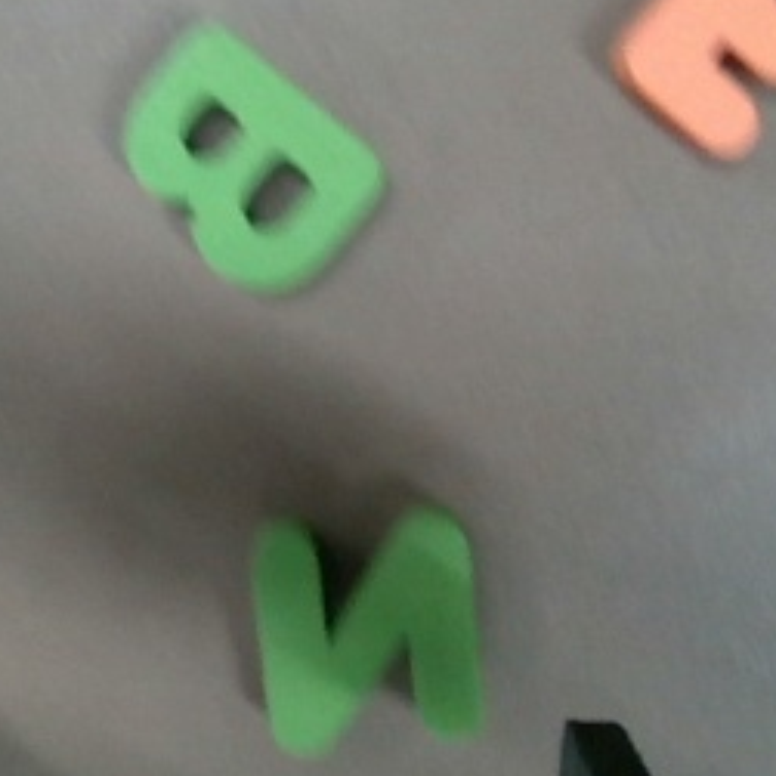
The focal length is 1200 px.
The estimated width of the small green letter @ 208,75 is 0.022 meters.
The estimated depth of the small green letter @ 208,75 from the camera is 0.153 meters.
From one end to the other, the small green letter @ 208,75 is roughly 0.033 meters.
